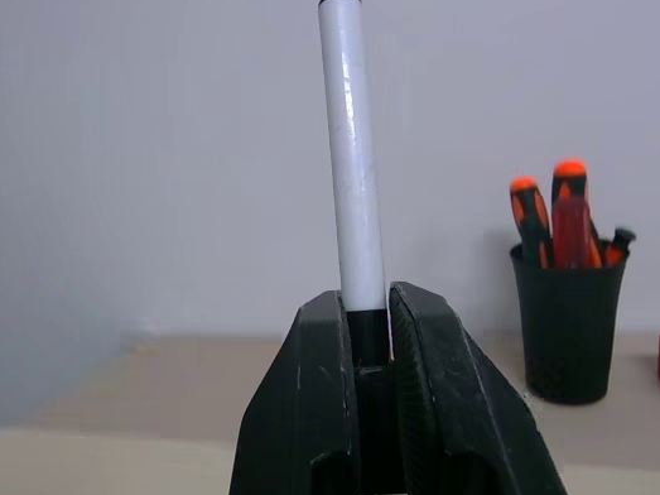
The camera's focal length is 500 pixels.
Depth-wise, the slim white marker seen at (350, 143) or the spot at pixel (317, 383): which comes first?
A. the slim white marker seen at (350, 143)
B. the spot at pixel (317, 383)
B
